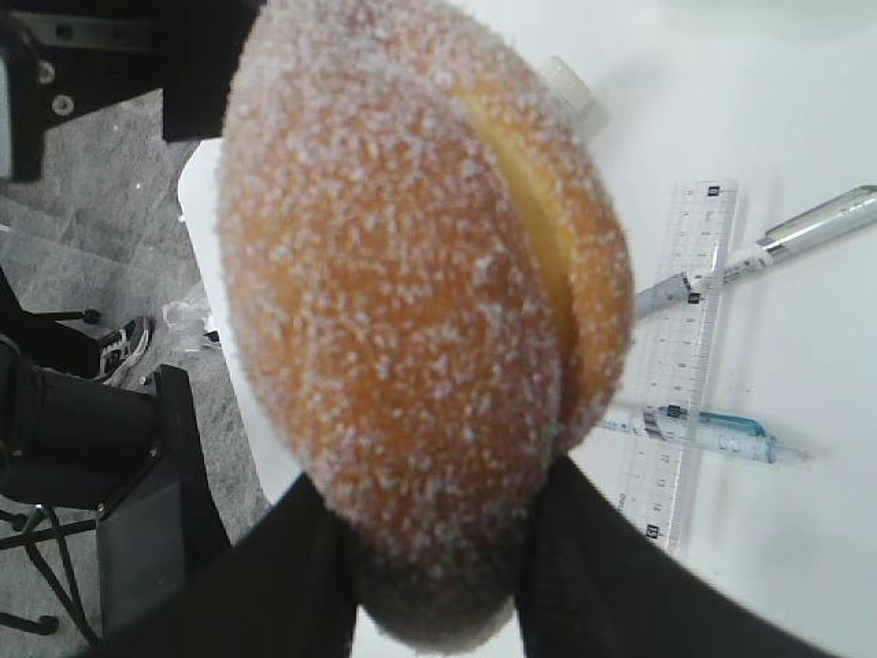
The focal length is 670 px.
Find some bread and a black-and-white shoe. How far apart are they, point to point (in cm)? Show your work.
Bread: pixel (425, 252), depth ~ 7.6 cm
Black-and-white shoe: pixel (124, 346), depth ~ 210.7 cm
Difference in the image plane ~ 99.6 cm
Depth difference = 210.7 - 7.6 = 203.1 cm
Distance = sqrt(difference in the image plane**2 + depth difference**2) = sqrt(99.6**2 + 203.1**2) = 226.2 cm
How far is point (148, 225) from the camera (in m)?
2.238
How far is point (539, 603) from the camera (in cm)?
9.1
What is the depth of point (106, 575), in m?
0.547
